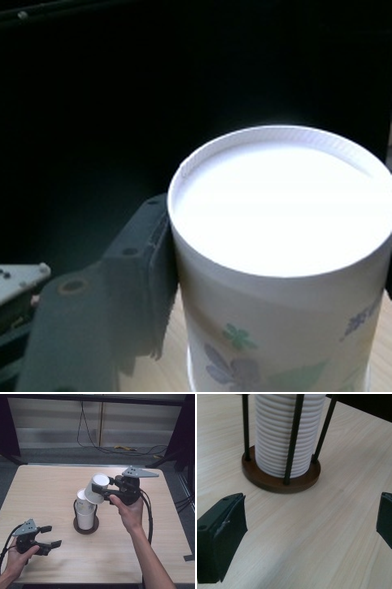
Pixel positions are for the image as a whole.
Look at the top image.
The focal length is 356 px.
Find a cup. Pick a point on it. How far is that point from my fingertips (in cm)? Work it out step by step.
Where the fingertips would meet: at (274, 216), depth: about 11.2 cm
Cup: at (280, 270), depth: about 6.9 cm
Forward = object depth - fingertip depth = 6.9 - 11.2 = -4.3 cm
Right of the fingertips: about -0.2 cm
Down from the fingertips: about 0.8 cm
Total distance = sqrt(forward^2 + right^2 + down^2) = sqrt((-4.3)^2 + (-0.2)^2 + 0.8^2) = 4.4 cm
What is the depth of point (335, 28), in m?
1.144
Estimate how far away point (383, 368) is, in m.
0.318
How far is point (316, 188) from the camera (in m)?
0.087
